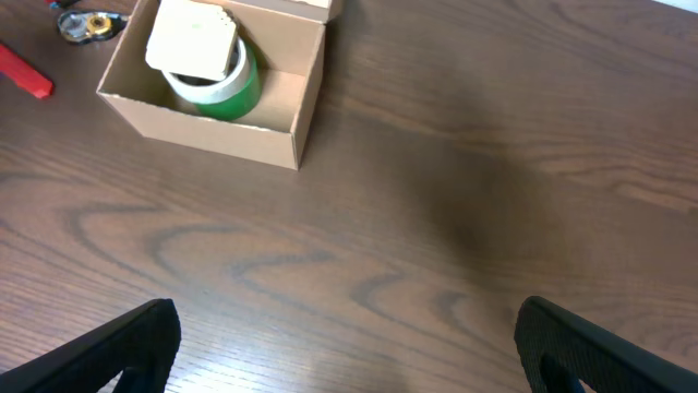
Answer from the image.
**Q: how far are the fingertips from the box seen at (281, 32) (cm)?**
That's about 37.2 centimetres.

